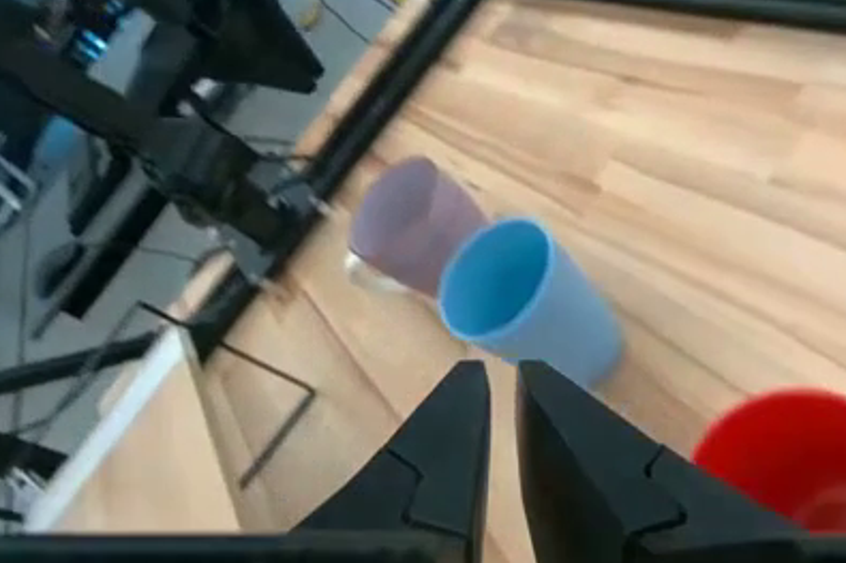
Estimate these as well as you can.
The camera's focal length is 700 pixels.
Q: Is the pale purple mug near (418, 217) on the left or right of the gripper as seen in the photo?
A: left
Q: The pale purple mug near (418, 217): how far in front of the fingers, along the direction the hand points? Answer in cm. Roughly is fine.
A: approx. 36 centimetres
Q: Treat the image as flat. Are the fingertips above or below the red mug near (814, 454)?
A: above
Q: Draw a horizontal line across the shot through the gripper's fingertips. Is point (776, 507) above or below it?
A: below
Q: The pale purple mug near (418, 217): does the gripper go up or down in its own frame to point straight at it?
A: down
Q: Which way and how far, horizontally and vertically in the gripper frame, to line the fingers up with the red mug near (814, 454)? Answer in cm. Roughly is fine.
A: 15 centimetres right / 12 centimetres down
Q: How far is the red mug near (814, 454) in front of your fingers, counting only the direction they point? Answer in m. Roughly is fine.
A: approx. 0.15 metres
